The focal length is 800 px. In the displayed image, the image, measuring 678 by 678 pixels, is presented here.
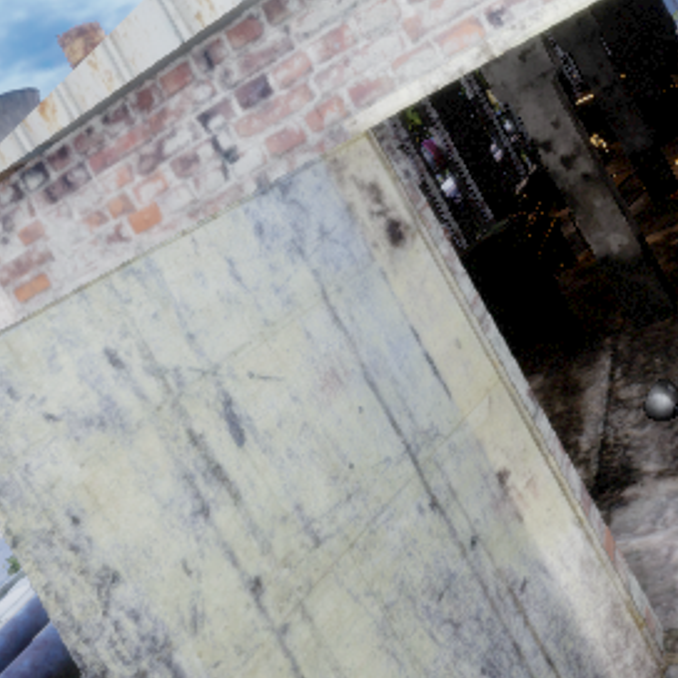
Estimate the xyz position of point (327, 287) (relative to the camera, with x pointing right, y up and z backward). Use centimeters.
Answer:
(-6, 30, -434)

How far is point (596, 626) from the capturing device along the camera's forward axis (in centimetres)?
519

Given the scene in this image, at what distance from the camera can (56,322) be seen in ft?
11.2

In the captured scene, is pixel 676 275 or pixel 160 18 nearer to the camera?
pixel 160 18

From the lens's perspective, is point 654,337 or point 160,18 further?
point 654,337

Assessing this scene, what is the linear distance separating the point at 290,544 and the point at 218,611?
439 millimetres

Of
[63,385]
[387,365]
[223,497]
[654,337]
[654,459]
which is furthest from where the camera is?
[654,337]

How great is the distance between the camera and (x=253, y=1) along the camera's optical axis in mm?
4591

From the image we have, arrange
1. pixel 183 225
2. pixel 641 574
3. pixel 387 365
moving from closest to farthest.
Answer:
pixel 387 365 → pixel 183 225 → pixel 641 574

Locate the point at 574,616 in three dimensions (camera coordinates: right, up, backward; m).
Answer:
(1.37, -1.54, -5.08)

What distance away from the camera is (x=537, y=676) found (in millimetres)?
4814

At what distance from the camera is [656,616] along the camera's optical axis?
5.82m

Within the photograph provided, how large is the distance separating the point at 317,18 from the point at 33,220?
2912 millimetres

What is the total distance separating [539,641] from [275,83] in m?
3.58

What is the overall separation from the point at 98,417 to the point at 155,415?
26 centimetres

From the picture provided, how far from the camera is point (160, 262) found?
3.75 m

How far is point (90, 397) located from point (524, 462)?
2.71 metres

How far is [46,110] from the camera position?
5.36 meters

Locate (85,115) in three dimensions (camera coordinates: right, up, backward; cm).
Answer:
(-176, 156, -536)

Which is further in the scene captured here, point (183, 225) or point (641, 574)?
point (641, 574)

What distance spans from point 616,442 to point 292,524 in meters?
5.16

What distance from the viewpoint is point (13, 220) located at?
6.24m

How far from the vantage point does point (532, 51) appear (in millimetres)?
9255
